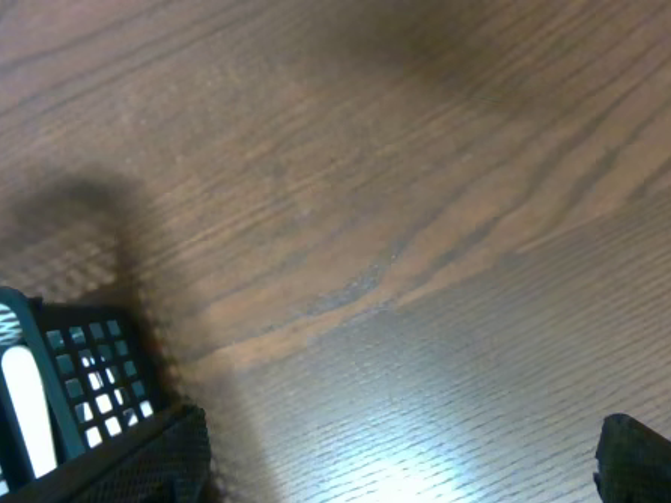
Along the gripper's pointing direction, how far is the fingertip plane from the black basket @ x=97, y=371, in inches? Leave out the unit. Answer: 5.0
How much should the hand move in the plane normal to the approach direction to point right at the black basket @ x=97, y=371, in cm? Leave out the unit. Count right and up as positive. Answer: [-15.3, -7.7]
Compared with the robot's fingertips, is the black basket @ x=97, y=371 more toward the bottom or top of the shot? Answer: top
